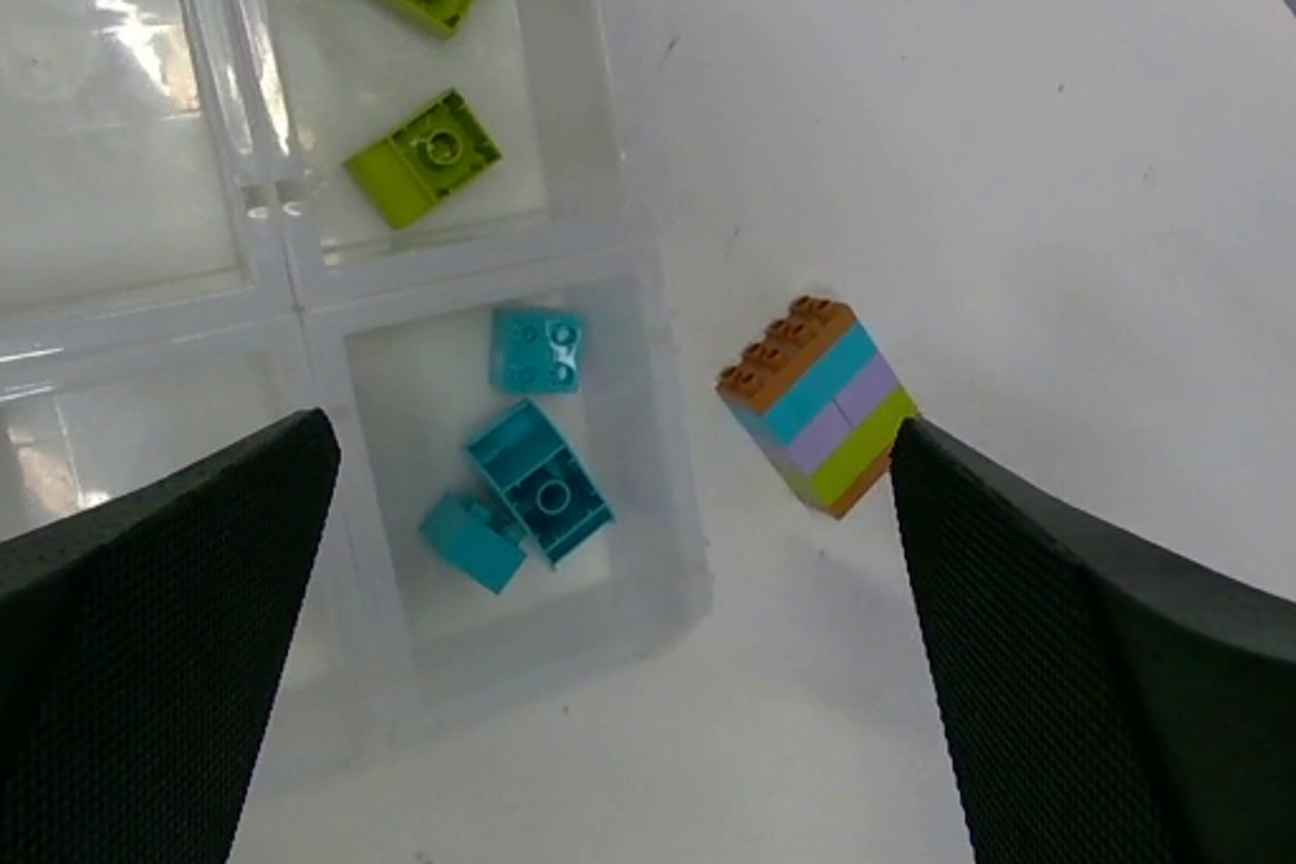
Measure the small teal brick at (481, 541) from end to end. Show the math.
Real size ~ 4.0 cm
Opposite edges: (432, 509), (518, 566)
Size in the image = sqrt((518 - 432)**2 + (566 - 509)**2) = 103 px
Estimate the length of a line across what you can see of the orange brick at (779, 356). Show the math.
Real size ~ 6.4 cm
Opposite edges: (733, 403), (834, 301)
Size in the image = sqrt((834 - 733)**2 + (403 - 301)**2) = 144 px
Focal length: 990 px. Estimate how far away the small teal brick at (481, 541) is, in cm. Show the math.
Depth = focal length * real size / size in the image = 990 * 4.0 / 103 = 38.4 cm
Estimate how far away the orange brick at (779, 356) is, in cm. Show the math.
Depth = focal length * real size / size in the image = 990 * 6.4 / 144 = 44.0 cm
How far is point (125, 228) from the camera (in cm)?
34.5
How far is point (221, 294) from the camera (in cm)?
29.1
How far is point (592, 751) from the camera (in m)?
0.44
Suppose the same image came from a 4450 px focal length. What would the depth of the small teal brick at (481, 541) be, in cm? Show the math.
Depth = focal length * real size / size in the image = 4450 * 4.0 / 103 = 172.8 cm
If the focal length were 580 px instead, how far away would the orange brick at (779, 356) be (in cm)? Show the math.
Depth = focal length * real size / size in the image = 580 * 6.4 / 144 = 25.8 cm
